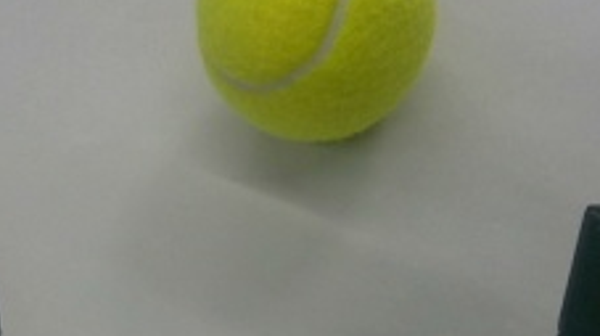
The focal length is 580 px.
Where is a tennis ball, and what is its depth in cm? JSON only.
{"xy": [318, 17], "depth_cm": 13.2}
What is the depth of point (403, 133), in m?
0.179
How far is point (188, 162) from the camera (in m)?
0.193
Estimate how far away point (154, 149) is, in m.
0.199
